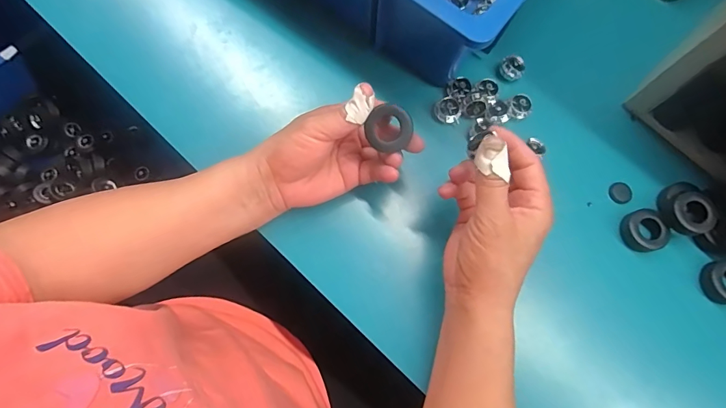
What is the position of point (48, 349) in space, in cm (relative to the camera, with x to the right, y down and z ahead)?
(-16.8, 7.8, 22.3)

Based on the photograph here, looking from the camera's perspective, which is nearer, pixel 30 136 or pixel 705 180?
pixel 705 180

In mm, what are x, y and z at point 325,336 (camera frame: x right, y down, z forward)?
(-47, 166, 523)

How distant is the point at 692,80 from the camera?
1.375 ft

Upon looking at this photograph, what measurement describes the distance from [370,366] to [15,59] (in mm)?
654

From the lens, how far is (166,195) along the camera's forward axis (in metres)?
0.327

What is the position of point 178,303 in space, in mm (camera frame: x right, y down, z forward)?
(-213, 115, 480)

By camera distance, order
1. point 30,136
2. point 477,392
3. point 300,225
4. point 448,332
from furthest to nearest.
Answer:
point 30,136
point 300,225
point 448,332
point 477,392

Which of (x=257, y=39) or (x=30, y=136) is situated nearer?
(x=257, y=39)

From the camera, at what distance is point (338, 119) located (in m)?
0.319

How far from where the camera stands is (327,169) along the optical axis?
352 millimetres

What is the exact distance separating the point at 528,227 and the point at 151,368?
0.265m

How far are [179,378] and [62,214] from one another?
0.159m

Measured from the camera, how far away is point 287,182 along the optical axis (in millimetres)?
338

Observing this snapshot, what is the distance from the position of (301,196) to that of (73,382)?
19.1 centimetres

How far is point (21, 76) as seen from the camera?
608 millimetres

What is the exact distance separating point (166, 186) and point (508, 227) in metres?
0.266

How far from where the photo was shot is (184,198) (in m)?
0.326

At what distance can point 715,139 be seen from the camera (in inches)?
16.22

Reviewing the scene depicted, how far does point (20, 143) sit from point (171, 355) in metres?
0.570

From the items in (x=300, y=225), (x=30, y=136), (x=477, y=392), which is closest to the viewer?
(x=477, y=392)

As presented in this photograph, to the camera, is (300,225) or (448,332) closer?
(448,332)

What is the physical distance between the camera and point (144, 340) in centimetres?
26.8
